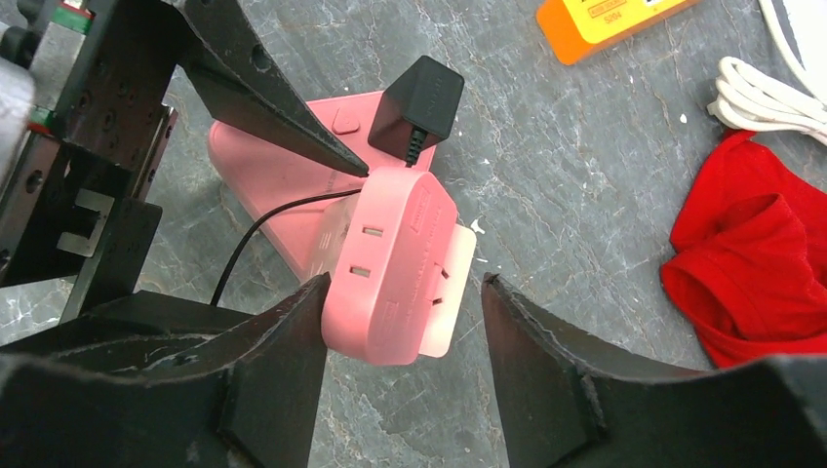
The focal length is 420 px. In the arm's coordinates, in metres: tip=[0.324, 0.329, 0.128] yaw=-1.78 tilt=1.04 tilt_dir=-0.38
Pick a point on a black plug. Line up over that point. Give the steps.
Black plug: at (420, 97)
Going straight down, the gripper lands at: (407, 282)
Error right in the picture ≈ 0.015 m
Error up in the picture ≈ 0.085 m
Picture right, in the arm's axes = (cos(yaw), sin(yaw)) = (cos(-1.78), sin(-1.78)) = (-0.208, -0.978)
Picture up, in the arm's axes = (-sin(yaw), cos(yaw)) = (0.978, -0.208)
Move = error right × picture right + error up × picture up = 0.015 × (-0.208, -0.978) + 0.085 × (0.978, -0.208) = (0.080, -0.032) m
Target = tip + move = (0.324, 0.329) + (0.080, -0.032) = (0.404, 0.297) m
Distance to move = √(0.080² + (-0.032)²) = 0.086 m
Lined up to begin with (within 0.02 m)? 0.086 ≥ 0.02, so no
